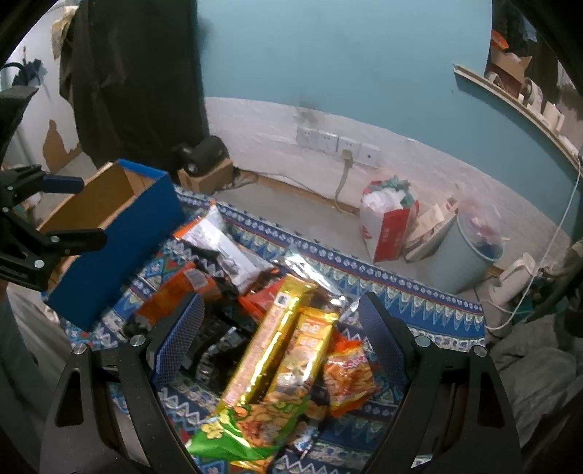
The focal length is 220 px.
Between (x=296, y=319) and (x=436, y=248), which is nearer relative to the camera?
(x=296, y=319)

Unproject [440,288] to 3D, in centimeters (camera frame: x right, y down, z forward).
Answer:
(61.2, 20.2, 69.6)

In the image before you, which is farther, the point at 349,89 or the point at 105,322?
the point at 349,89

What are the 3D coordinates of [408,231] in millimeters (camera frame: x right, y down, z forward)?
(462, -17, 729)

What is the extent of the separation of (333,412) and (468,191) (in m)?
0.75

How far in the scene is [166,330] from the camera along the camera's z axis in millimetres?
78

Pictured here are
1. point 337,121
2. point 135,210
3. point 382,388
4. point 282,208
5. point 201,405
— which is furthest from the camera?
point 282,208

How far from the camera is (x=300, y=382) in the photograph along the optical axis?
201mm

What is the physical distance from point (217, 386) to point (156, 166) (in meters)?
0.95

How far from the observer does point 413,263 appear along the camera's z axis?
0.79 meters

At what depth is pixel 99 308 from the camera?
272mm

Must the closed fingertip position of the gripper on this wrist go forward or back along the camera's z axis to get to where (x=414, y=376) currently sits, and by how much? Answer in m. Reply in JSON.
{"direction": "back", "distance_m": 0.076}

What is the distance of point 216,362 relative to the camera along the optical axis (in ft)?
0.77

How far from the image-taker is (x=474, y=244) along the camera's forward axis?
1.693 feet

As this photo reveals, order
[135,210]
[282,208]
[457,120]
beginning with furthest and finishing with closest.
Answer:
1. [282,208]
2. [457,120]
3. [135,210]

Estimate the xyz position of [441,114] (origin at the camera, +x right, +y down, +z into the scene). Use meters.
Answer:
(0.510, -0.390, 0.505)

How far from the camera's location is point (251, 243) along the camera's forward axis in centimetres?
38.4

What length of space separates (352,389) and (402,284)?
7.38 inches

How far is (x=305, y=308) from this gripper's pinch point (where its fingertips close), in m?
0.14

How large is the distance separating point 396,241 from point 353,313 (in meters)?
0.51

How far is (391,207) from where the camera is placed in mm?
649

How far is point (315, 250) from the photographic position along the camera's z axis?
1.200 ft

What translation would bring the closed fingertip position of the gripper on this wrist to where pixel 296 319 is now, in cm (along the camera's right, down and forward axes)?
(1.5, 6.2, 12.2)

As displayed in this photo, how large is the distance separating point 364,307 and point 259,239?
0.29 m

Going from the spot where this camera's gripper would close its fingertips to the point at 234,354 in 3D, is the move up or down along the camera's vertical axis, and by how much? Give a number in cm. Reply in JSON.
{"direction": "down", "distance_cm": 10.9}

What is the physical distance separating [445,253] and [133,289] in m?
0.90
